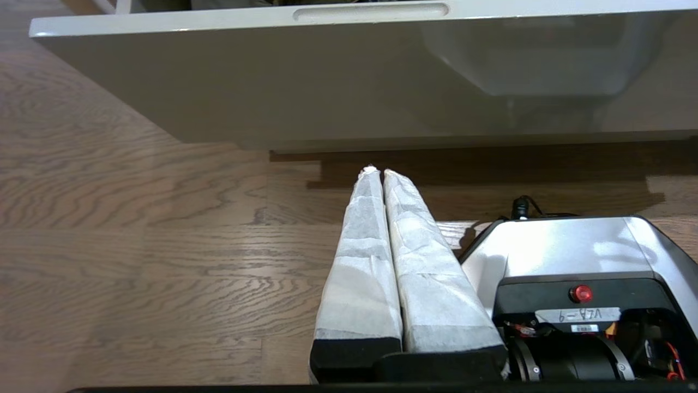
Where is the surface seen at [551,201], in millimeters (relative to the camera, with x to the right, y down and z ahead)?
(477, -2, 846)

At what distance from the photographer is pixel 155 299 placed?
33.41 inches

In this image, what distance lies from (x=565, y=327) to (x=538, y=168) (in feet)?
1.41

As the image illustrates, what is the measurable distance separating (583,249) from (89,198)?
1.11m

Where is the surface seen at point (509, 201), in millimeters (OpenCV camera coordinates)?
(379, -1, 851)

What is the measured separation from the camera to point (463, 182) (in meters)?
0.87

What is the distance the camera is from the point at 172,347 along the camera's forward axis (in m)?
0.82

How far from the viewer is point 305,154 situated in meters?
0.90

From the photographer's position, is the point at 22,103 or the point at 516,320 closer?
the point at 516,320

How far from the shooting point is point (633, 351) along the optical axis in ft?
1.84

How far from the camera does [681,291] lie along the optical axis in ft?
1.82

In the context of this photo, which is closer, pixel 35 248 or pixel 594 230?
pixel 594 230

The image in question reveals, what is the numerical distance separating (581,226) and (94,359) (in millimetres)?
1067

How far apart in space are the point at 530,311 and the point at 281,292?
1.719ft

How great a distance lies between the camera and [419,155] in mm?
887

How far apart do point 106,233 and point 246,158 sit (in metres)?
0.40

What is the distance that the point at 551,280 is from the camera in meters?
0.57

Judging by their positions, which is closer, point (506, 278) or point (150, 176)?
point (506, 278)

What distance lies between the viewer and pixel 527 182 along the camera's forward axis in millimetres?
858

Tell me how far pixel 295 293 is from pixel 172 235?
341 mm

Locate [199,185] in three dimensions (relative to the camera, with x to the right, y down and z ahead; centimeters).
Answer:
(-38.3, -4.1, 90.0)
